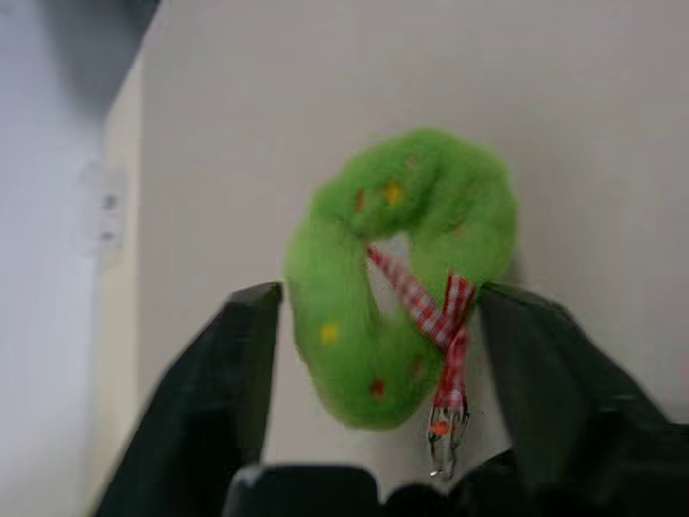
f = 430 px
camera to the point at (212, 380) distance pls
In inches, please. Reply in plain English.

The camera sees the point at (212, 380) at a depth of 2.6 in.

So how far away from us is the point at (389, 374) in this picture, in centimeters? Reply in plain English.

From the lens, the point at (389, 374) is about 10.1 cm away.

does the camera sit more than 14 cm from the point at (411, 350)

no

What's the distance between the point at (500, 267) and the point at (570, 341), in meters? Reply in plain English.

Between the point at (500, 267) and the point at (570, 341), the distance is 0.036 m.

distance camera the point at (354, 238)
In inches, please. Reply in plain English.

Measured from the camera, the point at (354, 238) is 4.3 in away.

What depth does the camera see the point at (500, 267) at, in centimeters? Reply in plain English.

The camera is separated from the point at (500, 267) by 10.7 cm.

